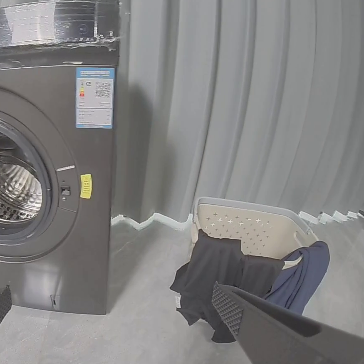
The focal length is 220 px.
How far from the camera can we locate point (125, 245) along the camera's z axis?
0.975 metres

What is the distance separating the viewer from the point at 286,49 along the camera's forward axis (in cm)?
104.0

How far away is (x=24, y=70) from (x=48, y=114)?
0.316ft

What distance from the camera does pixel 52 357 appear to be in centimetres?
43.1

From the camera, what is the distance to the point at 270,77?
41.27 inches

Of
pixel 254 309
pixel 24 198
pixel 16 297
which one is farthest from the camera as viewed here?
pixel 24 198

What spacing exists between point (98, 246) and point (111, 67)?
396 mm

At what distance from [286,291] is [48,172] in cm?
69.0

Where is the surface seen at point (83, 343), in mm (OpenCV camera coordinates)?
(-256, 490, 506)

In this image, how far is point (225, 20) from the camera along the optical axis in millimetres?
910

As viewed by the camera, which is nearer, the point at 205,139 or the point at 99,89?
the point at 99,89

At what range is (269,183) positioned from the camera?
1330mm

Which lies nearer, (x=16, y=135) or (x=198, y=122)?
(x=16, y=135)

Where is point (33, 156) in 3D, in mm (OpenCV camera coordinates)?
(-289, -52, 358)

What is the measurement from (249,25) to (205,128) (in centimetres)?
52.5

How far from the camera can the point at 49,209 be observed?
413 mm

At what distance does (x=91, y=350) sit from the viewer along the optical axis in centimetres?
49.6

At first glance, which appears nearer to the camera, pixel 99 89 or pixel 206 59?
pixel 99 89

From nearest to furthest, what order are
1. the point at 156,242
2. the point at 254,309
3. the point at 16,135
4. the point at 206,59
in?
the point at 254,309, the point at 16,135, the point at 206,59, the point at 156,242

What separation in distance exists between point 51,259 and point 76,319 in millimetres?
273

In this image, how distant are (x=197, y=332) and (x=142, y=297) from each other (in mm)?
227

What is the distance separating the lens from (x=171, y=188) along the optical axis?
117.1cm

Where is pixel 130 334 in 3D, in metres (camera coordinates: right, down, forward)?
(-0.130, 0.481, 0.585)
